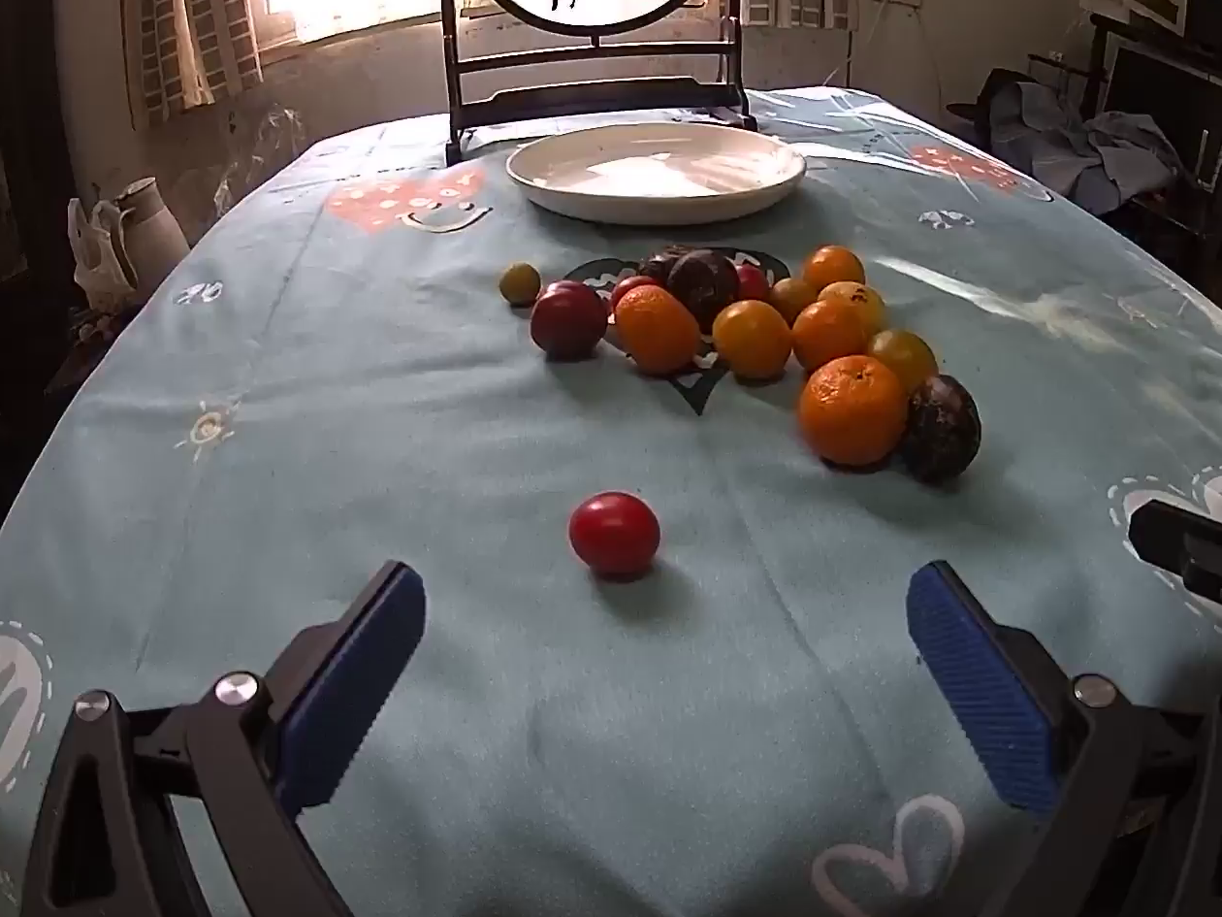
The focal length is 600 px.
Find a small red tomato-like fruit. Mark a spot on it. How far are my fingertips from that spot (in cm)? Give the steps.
Where the fingertips would meet: at (662, 549), depth ≈ 13.1 cm
Small red tomato-like fruit: at (612, 530), depth ≈ 19.2 cm
Forward = object depth - fingertip depth = 19.2 - 13.1 = 6.1 cm
Right of the fingertips ≈ -1.7 cm
Down from the fingertips ≈ 1.0 cm
Total distance = sqrt(forward^2 + right^2 + down^2) = sqrt(6.1^2 + (-1.7)^2 + 1.0^2) = 6.4 cm
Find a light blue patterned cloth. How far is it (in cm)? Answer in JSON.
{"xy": [612, 805], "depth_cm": 12.8}
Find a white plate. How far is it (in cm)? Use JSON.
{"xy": [665, 170], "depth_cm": 53.1}
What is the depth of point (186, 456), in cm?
23.7
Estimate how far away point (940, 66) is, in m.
1.271
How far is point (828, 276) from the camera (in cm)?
32.8
